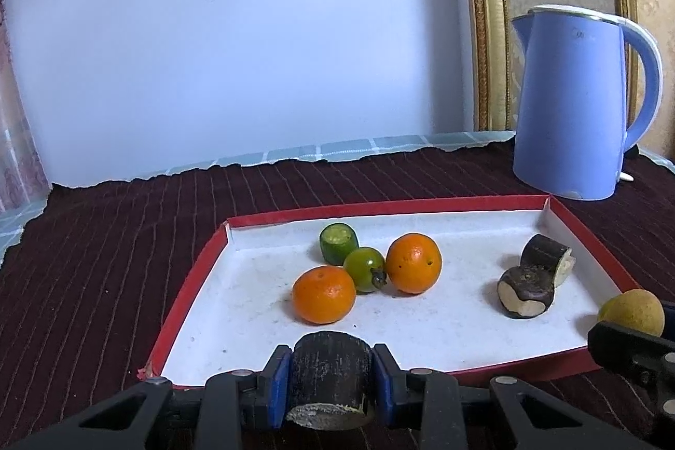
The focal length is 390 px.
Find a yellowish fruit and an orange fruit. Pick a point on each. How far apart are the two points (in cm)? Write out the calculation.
Yellowish fruit: pixel (638, 310), depth ≈ 11.9 cm
Orange fruit: pixel (324, 291), depth ≈ 26.0 cm
Offset across the image ≈ 12.8 cm
Depth offset = 26.0 − 11.9 = 14.1 cm
Straight-line distance = √(offset across the image² + depth offset²) = √(12.8² + 14.1²) = 19.0 cm
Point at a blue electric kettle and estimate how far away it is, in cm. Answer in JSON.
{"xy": [572, 135], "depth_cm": 37.2}
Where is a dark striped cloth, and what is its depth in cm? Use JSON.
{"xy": [59, 331], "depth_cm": 28.7}
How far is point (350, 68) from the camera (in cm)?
78.8
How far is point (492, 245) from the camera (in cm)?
33.0
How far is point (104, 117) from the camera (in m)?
0.863
